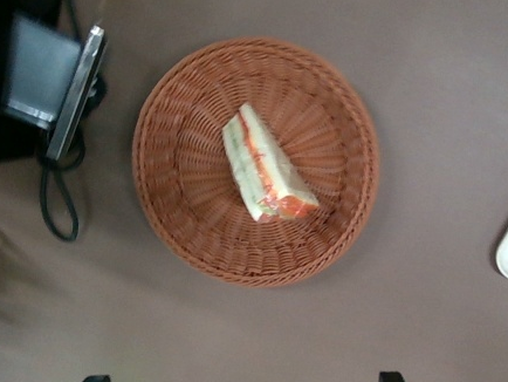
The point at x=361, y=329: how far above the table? 0.0 inches
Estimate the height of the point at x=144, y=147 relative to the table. 2.0 inches
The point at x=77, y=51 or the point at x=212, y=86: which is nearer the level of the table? the point at x=212, y=86
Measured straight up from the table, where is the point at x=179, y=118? 0.8 inches
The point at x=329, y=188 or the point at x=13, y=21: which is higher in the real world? the point at x=13, y=21
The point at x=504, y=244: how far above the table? 0.0 inches
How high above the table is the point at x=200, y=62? 2.0 inches
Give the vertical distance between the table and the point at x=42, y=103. 2.5 inches
